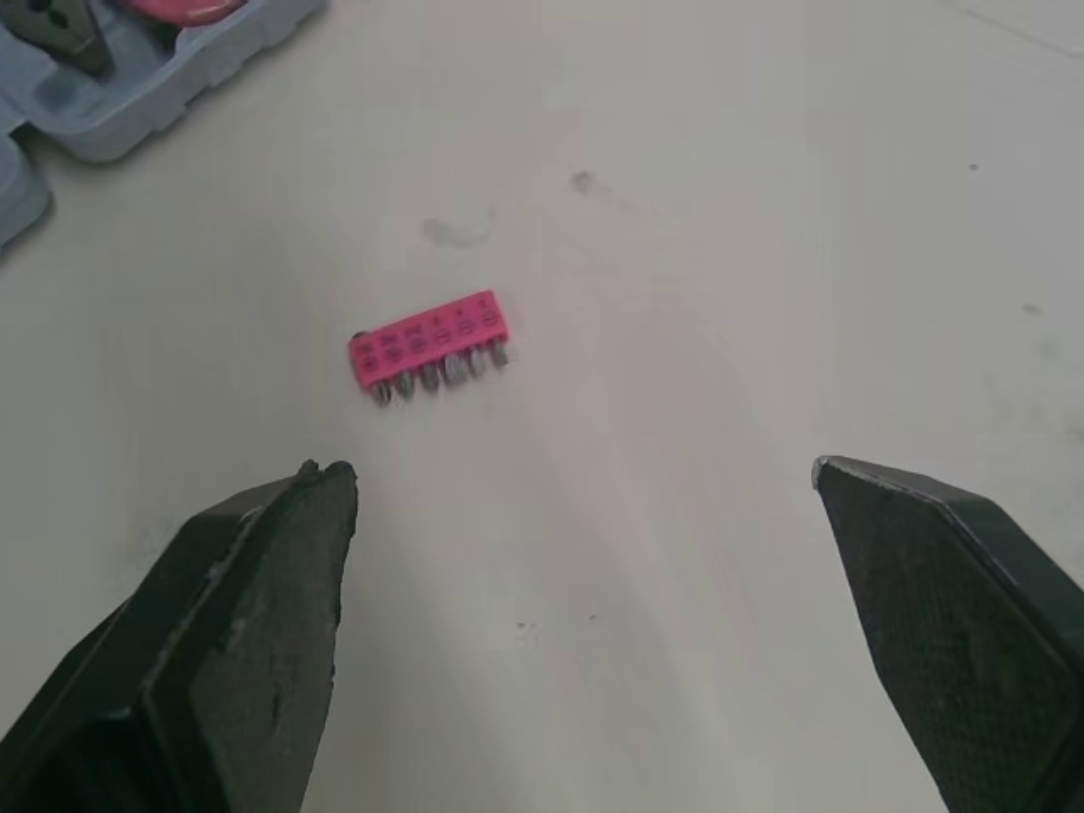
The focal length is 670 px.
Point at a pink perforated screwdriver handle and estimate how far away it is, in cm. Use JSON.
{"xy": [468, 322], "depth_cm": 19.5}
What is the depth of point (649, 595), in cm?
17.6
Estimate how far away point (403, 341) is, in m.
0.19
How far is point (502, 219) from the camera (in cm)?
21.7
